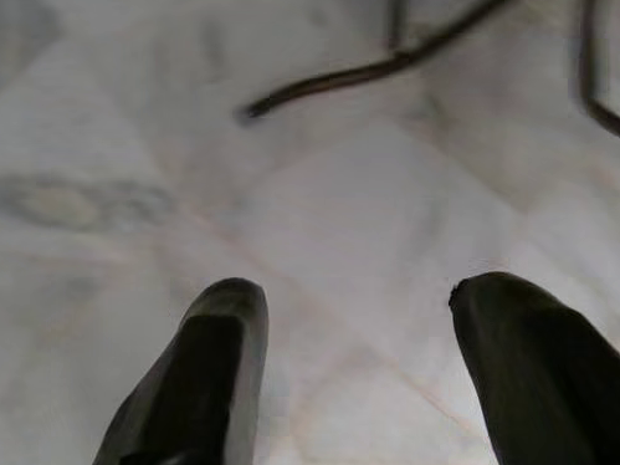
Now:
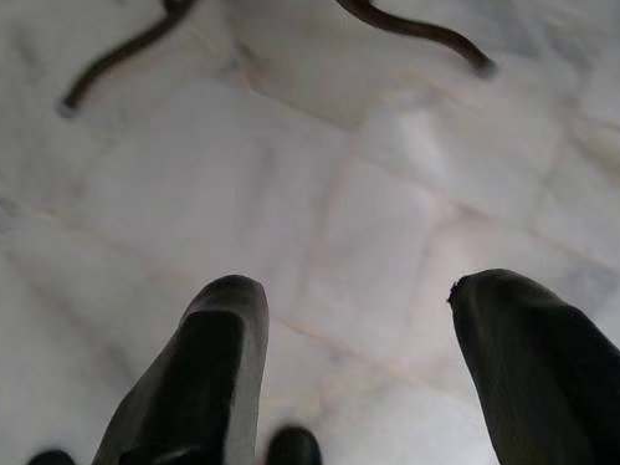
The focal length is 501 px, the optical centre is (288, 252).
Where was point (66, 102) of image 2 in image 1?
[249, 114]
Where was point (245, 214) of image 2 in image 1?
[403, 272]
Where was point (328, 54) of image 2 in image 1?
[512, 127]
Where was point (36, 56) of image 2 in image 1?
[220, 58]
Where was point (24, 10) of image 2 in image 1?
[218, 11]
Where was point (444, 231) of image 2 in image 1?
hidden
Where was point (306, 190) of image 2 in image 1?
[470, 264]
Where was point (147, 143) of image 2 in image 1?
[312, 172]
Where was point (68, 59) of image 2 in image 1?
[251, 68]
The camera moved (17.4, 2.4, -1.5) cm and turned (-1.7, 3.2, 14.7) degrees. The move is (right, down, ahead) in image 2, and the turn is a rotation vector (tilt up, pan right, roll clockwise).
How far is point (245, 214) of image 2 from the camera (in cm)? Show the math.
Match in image 1: (403, 272)
Lens distortion: small
With the camera's turn undone = (403, 272) rotated by (1.7, -3.2, -14.7) degrees = (374, 231)
Disparity in x = 374 - 245 = 129 px
Pixels from centre = 374 - 288 = 86 px
Depth = (focal length · move right - pixels from centre · move ahead) / disparity = (501 · 17.4 - 86 · (-1.5)) / 129 = (8717.4 - (-129)) / 129 = 8846.4 / 129 = 68.6 cm
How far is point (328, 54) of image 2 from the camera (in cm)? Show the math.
Match in image 1: (512, 127)
Lens distortion: small
With the camera's turn undone = (512, 127) rotated by (1.7, -3.2, -14.7) degrees = (441, 65)
Disparity in x = 441 - 328 = 113 px
Pixels from centre = 441 - 288 = 153 px
Depth = (focal length · move right - pixels from centre · move ahead) / disparity = (501 · 17.4 - 153 · (-1.5)) / 113 = (8717.4 - (-229.5)) / 113 = 8946.9 / 113 = 79.2 cm
